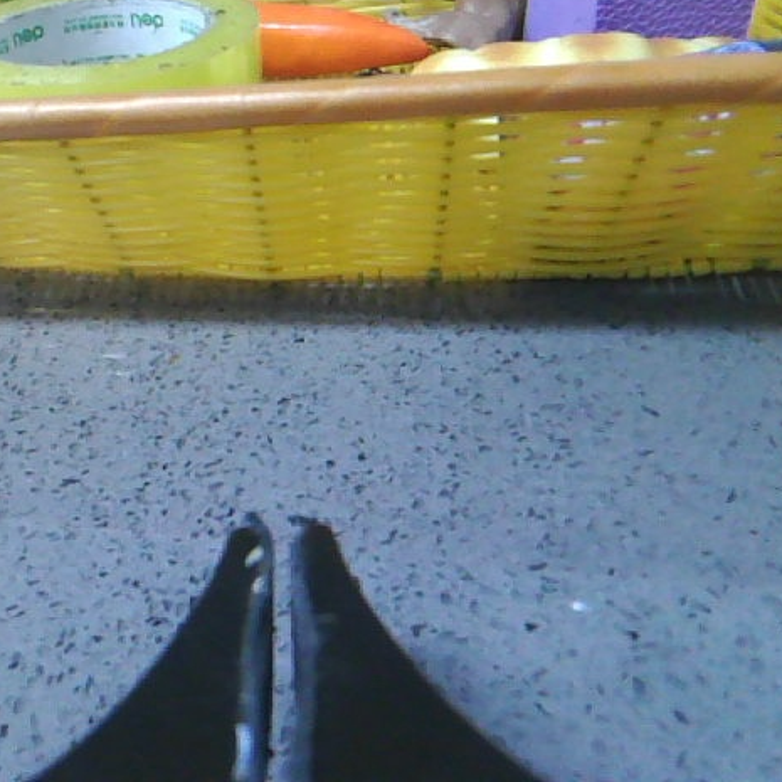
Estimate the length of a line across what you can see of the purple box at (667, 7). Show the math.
Actual size ~ 8.2 cm
Edge pixels: (528, 7), (752, 7)
Size in the image = 752 - 528 = 224 px
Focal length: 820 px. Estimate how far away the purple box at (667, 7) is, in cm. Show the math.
Distance = focal length * actual size / size in the image = 820 * 8.2 / 224 = 30.0 cm
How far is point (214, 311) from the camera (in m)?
0.242
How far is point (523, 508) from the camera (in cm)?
17.6
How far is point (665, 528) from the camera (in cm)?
17.0
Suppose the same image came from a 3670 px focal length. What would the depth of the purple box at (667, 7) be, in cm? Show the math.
Distance = focal length * actual size / size in the image = 3670 * 8.2 / 224 = 134.3 cm
